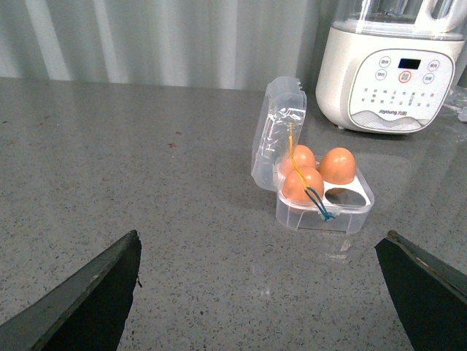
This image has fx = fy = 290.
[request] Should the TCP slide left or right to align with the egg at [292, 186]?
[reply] right
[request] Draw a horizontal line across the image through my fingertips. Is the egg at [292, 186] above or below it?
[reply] above
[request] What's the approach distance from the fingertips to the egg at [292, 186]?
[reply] 173 mm
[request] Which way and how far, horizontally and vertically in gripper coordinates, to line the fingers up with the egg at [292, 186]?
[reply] right: 52 mm, then down: 83 mm
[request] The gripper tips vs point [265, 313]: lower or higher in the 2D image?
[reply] higher
